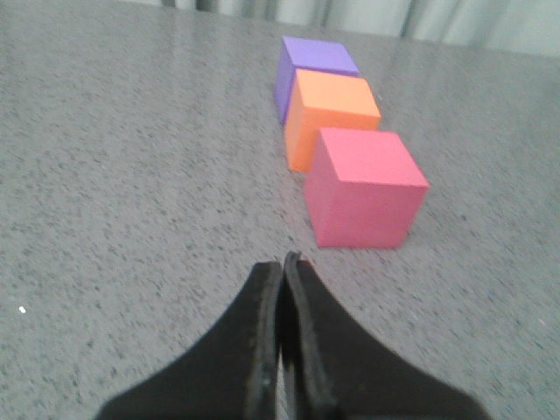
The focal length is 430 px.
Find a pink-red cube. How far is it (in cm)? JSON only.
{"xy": [366, 185], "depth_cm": 26.1}
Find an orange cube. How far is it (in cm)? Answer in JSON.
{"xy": [327, 100], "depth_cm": 32.6}
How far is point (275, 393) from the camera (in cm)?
7.7
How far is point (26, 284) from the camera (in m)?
0.233
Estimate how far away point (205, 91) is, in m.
0.429
